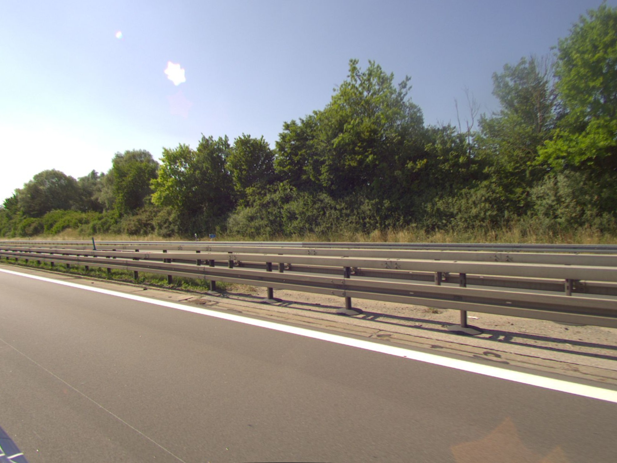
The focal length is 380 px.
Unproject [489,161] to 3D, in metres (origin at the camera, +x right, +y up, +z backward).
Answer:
(11.05, 4.16, -24.08)

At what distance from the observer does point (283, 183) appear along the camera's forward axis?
116 ft

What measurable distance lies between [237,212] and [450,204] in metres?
20.3

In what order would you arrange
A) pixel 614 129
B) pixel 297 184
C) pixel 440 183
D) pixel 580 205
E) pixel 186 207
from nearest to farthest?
pixel 614 129 → pixel 580 205 → pixel 440 183 → pixel 297 184 → pixel 186 207

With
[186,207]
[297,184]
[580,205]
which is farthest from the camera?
[186,207]

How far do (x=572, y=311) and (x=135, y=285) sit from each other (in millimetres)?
10890

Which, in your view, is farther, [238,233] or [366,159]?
[238,233]

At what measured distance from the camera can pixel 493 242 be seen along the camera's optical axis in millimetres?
21703

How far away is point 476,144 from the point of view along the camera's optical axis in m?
26.6

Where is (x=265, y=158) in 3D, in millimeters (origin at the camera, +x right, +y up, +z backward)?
(-4102, 6647, -35962)

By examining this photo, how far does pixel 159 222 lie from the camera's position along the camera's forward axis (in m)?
46.0

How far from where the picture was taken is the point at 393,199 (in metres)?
26.7

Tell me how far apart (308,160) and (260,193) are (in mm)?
5689

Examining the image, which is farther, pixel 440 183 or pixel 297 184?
pixel 297 184

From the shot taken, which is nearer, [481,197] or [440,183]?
[481,197]

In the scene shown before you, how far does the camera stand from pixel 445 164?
2574 centimetres

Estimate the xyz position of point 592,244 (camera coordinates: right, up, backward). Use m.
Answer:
(12.92, -0.55, -18.24)

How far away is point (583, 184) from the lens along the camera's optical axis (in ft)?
66.3

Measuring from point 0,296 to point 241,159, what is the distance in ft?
94.8

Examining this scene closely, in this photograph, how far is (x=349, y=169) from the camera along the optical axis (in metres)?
28.5

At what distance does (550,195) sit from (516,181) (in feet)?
7.05

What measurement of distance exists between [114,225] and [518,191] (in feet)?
174

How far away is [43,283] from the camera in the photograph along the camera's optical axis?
12.8m
